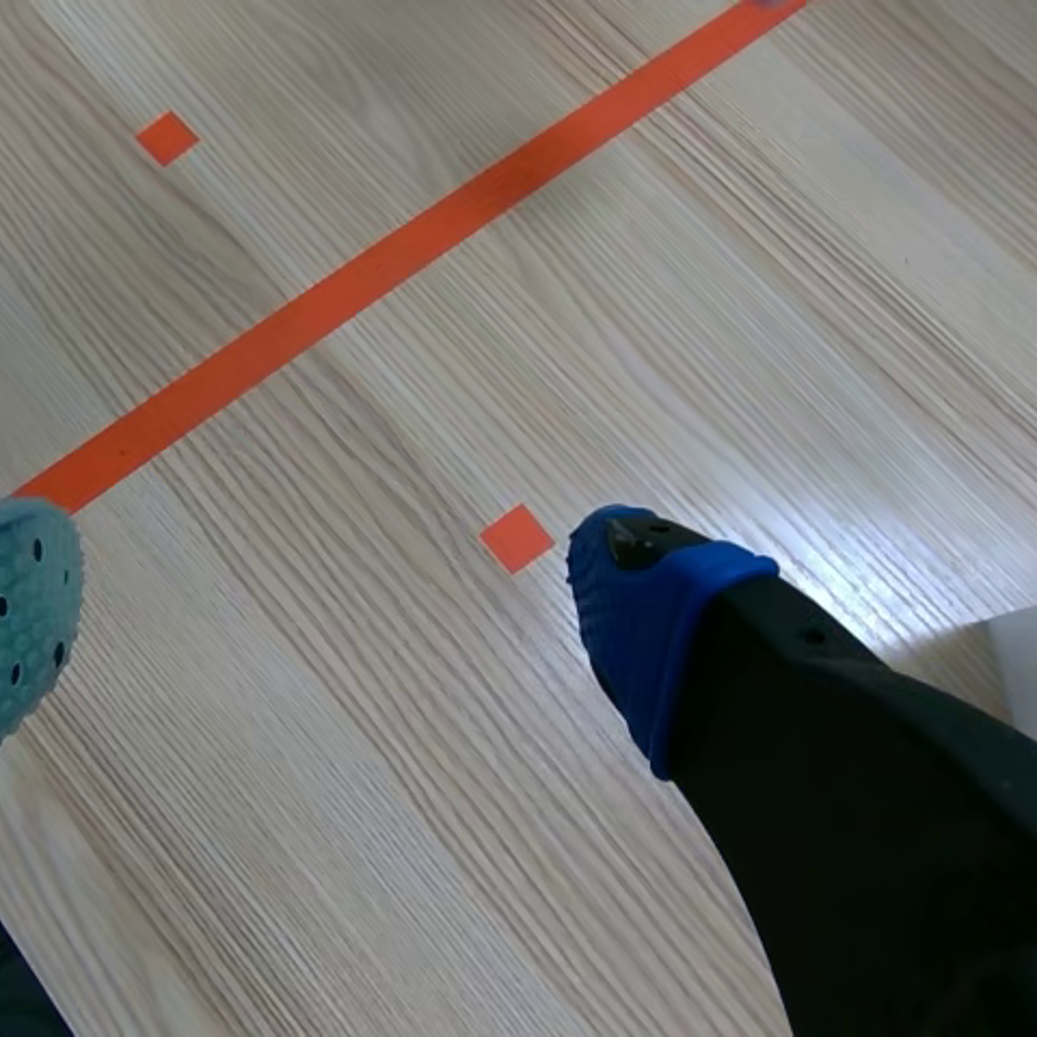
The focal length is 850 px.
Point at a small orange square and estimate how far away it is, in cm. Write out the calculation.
Position in the image: (513, 539)
Edge pixels: (501, 519), (533, 560)
Apparent size = sqrt((533 - 501)^2 + (560 - 519)^2) = 52 px
True size ≈ 1.9 cm
Distance from the camera = focal length * true size / apparent size = 850 * 1.9 / 52 = 31.1 cm
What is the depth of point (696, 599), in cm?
9.8
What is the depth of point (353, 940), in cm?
26.7
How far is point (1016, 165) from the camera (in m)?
0.361
